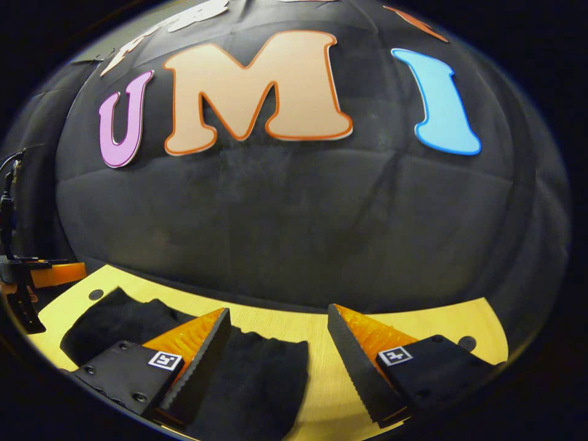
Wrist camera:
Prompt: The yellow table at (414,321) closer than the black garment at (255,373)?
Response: nope

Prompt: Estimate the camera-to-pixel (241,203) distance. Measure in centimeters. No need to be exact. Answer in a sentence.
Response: The estimated depth of pixel (241,203) from the camera is 34 centimetres.

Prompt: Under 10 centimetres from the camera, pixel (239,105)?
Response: nope

